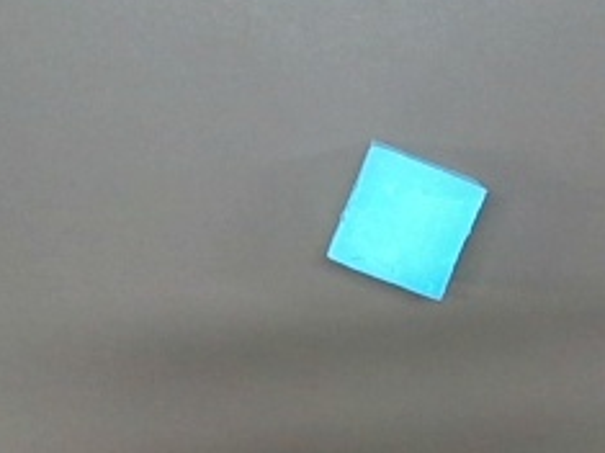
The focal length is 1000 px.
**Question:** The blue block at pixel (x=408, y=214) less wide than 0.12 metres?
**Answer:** Yes.

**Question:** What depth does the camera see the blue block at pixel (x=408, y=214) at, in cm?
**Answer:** 48.6

